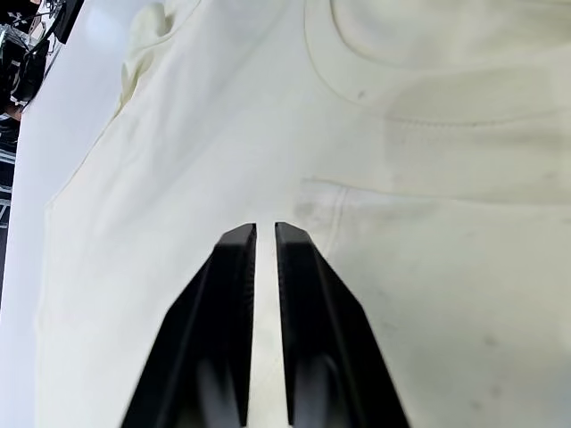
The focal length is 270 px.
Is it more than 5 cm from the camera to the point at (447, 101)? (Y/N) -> Y.
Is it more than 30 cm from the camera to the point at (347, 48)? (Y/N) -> N.
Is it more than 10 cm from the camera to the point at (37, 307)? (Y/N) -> Y.
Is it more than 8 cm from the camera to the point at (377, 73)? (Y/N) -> Y.
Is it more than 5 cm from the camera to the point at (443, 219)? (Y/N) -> Y.
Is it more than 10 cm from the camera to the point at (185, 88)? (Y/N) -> Y.
